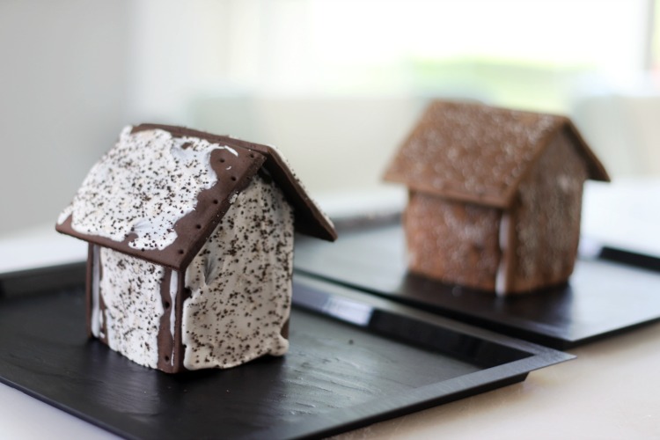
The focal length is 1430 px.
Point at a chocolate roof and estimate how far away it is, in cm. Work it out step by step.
Pixel: (216, 198)
Endpoints: (58, 230), (296, 179)
Size in pixels = sqrt((296 - 58)^2 + (230 - 179)^2) = 243 px
True size ≈ 14.3 cm
Distance from the camera = focal length * true size / size in pixels = 1430 * 14.3 / 243 = 84.2 cm
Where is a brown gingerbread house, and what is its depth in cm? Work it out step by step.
Pixel: (191, 248)
Endpoints: (167, 127), (212, 367)
Size in pixels = sqrt((212 - 167)^2 + (367 - 127)^2) = 244 px
True size ≈ 14.8 cm
Distance from the camera = focal length * true size / size in pixels = 1430 * 14.8 / 244 = 86.7 cm
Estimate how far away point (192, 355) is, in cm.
85.5
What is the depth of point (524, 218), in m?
1.069
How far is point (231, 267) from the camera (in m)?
0.861
